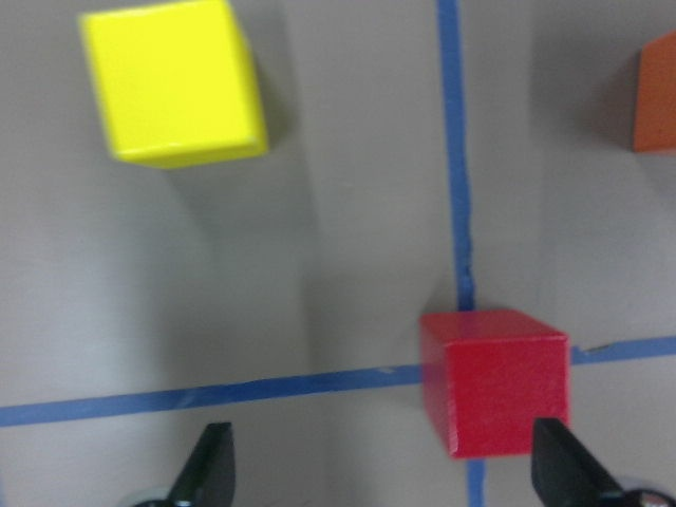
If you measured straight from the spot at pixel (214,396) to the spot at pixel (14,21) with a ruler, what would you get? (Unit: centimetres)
17.0 centimetres
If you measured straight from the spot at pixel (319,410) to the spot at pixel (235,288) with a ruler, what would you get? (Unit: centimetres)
6.5 centimetres
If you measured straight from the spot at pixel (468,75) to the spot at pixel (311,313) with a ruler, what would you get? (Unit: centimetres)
11.9 centimetres
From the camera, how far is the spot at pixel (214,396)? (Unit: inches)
8.4 inches
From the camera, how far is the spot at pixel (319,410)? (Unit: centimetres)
21.6 centimetres
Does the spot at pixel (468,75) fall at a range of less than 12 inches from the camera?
Yep
